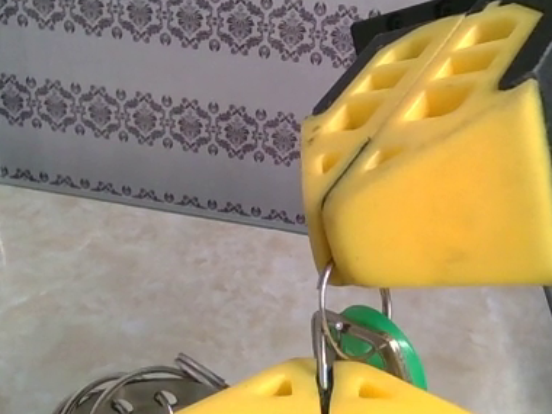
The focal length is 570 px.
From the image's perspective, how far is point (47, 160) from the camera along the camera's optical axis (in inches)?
31.08

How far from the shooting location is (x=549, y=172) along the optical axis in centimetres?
8.6

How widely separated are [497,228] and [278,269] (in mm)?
504

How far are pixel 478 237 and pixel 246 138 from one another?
2.062ft

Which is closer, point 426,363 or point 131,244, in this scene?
point 426,363

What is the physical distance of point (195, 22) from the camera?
0.650 m

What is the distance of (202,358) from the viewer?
47.8 cm

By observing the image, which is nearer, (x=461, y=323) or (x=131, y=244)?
(x=461, y=323)

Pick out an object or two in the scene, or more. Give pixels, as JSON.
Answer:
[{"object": "key", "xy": [369, 342]}]

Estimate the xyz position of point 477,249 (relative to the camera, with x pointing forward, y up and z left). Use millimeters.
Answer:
(89, -7, -32)

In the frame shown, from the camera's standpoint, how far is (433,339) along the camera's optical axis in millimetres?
508

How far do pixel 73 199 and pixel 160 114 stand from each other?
0.145m

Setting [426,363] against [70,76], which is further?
[70,76]

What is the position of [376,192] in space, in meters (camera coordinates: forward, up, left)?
(0.088, 0.002, -0.016)

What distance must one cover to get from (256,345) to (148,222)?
22.3cm

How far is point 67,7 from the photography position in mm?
677

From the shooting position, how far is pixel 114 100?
723mm

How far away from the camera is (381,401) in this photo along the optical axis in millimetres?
77
